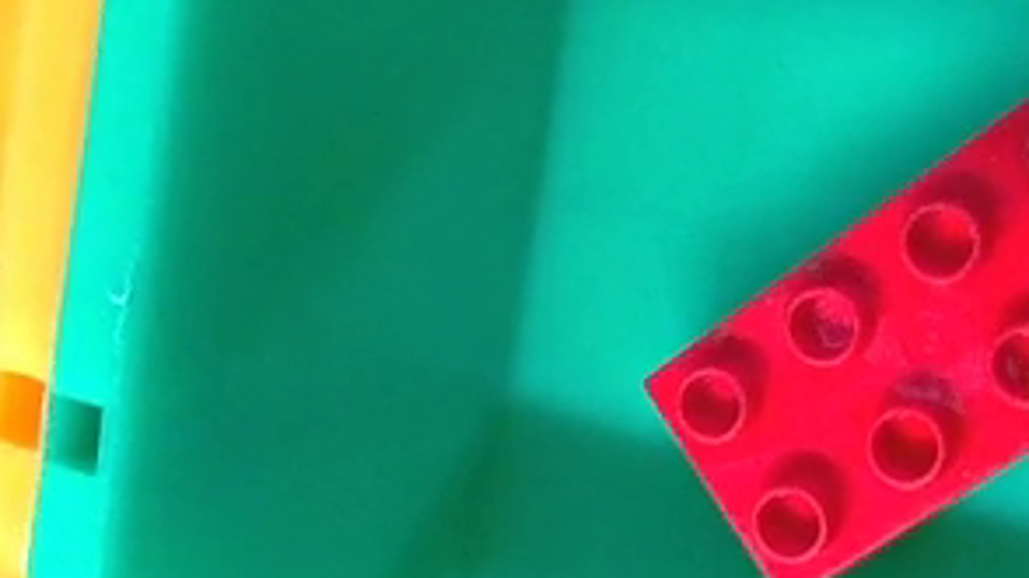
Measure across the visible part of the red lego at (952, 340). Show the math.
Actual size ≈ 3.1 cm
Endpoints: (866, 218), (1027, 447)
Apparent size = √((1027 − 866)² + (447 − 218)²) = 280 px
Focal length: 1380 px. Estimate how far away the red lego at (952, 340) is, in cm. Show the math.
Depth = focal length × actual size / apparent size = 1380 × 3.1 / 280 = 15.3 cm
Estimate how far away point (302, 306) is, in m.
0.148
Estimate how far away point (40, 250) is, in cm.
13.2
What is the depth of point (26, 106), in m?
0.132
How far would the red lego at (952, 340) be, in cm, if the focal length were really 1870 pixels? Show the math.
Depth = focal length × actual size / apparent size = 1870 × 3.1 / 280 = 20.7 cm
